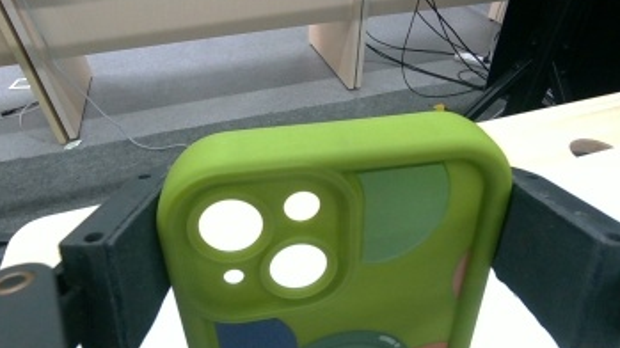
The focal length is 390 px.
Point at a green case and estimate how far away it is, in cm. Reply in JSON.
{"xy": [331, 219], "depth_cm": 7.2}
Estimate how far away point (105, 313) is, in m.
0.065
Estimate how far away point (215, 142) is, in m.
0.073
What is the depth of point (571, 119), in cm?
43.1
